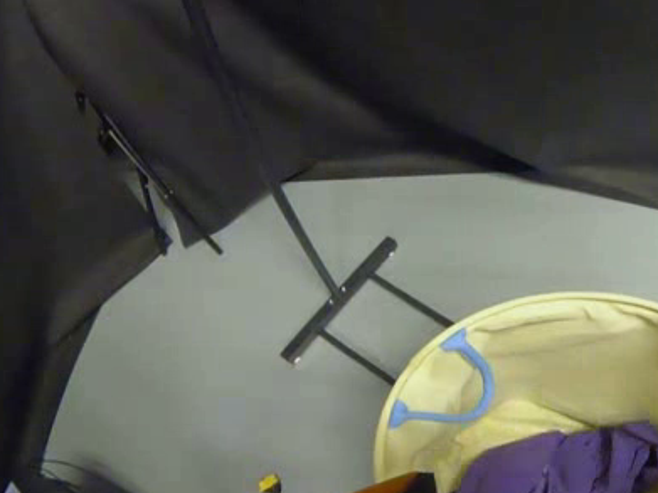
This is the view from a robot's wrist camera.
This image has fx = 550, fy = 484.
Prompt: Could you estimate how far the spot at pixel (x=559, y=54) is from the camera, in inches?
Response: Roughly 27.0 in

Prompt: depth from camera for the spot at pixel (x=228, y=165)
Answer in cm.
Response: Roughly 111.4 cm

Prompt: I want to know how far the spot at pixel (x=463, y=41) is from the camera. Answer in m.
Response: Roughly 0.721 m

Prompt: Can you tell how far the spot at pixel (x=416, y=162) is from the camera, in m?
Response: Roughly 1.015 m

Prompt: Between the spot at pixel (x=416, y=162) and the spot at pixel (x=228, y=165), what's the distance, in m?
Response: Roughly 0.397 m

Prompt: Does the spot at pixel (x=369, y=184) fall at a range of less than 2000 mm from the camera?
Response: Yes

